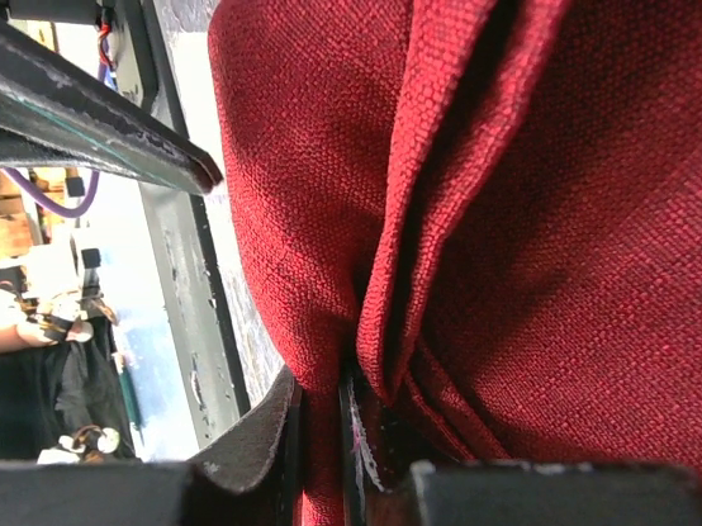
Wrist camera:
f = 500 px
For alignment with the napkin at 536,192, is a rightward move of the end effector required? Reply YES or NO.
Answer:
YES
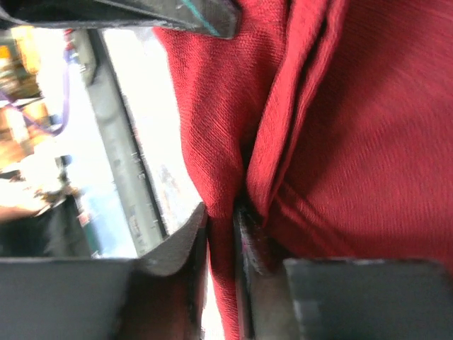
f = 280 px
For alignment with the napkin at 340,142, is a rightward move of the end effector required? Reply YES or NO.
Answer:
YES
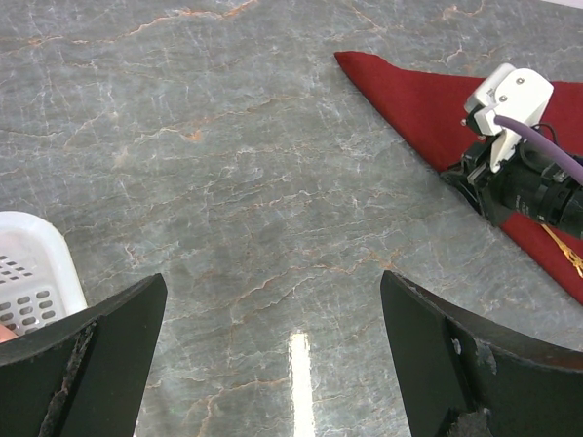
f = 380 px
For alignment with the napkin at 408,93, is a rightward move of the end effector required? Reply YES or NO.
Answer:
YES
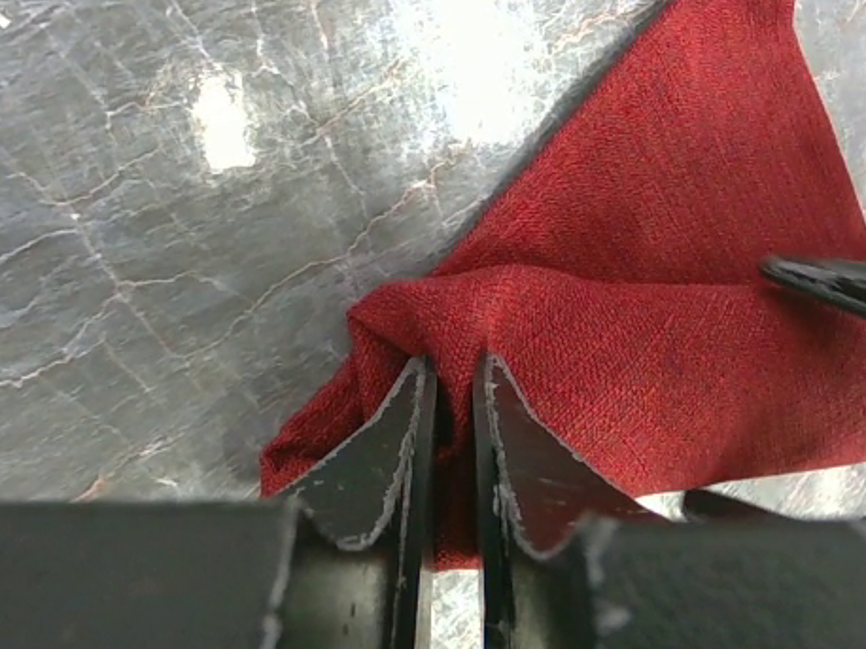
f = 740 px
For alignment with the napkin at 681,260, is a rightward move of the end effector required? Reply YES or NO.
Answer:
YES
